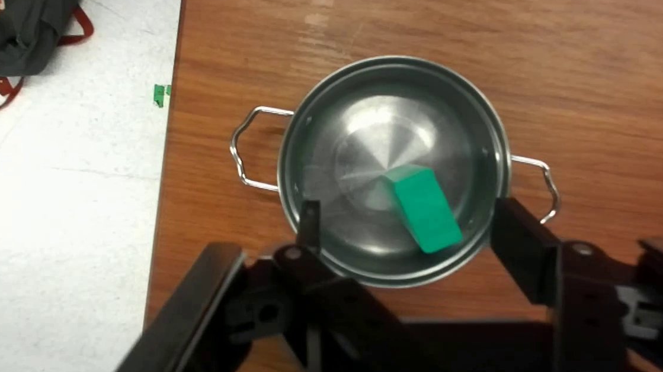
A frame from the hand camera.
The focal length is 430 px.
Tell me how far into the scene the block located at (427, 209) sits, measured from the camera.
About 7.1 inches
Please tell me the depth of the pot located at (364, 200) as seen from the camera.
About 8.0 inches
what's the real distance the spot at pixel (581, 13) to the block located at (427, 209)
About 4.8 inches
Distance from camera to the spot at pixel (74, 177): does it exceed 90 inches?
No
Between the spot at pixel (271, 154) and the spot at pixel (642, 319), what's closest to the camera?
The spot at pixel (642, 319)
How far does the camera sit from the spot at pixel (581, 13)?
About 7.9 inches
Camera-to-spot at pixel (521, 211) range?
About 5.9 inches
Depth reading at the spot at pixel (61, 100)?
About 37.4 inches
